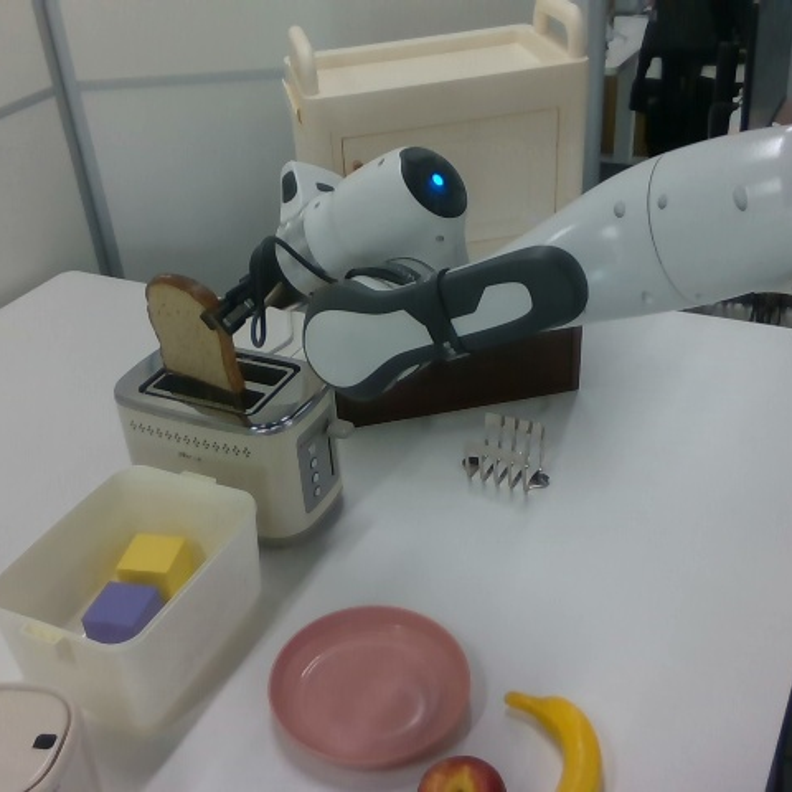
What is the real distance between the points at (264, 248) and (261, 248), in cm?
0.6
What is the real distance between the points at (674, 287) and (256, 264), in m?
0.43
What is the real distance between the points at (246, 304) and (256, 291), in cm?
2.4
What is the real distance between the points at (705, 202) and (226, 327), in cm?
50.0
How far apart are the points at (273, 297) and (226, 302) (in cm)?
8.5
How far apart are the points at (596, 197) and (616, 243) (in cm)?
4.1
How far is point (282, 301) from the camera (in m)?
0.98
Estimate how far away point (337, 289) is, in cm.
81.1
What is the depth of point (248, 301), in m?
1.00
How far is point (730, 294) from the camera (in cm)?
68.2
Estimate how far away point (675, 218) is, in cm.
66.0
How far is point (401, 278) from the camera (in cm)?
83.7
